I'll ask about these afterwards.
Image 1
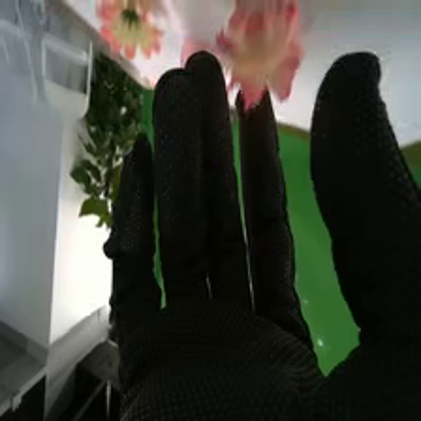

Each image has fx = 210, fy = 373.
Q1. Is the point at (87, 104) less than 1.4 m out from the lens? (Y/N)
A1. N

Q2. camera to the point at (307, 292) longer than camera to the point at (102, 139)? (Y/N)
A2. N

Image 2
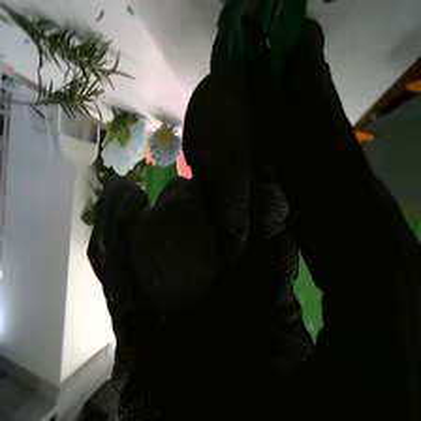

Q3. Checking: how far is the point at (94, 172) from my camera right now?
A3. The camera is 2.86 m from the point at (94, 172).

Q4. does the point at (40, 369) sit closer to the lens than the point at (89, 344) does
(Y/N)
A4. Y

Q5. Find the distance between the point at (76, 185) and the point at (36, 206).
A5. My estimate is 0.54 m.

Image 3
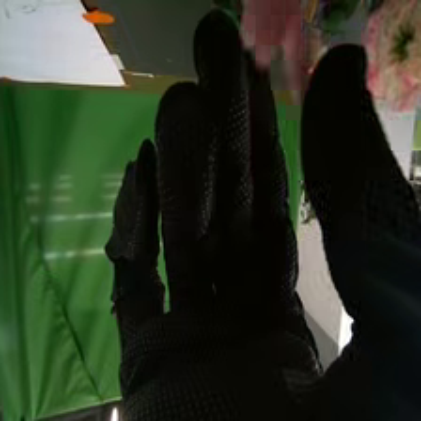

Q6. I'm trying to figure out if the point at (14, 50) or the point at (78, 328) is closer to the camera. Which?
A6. Should be the point at (14, 50).

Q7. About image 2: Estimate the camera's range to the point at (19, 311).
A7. Approximately 2.70 m.

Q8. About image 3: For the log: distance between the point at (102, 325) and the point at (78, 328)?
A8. About 0.13 m, straight-line.

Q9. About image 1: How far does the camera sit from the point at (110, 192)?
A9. Looks like 2.65 m.

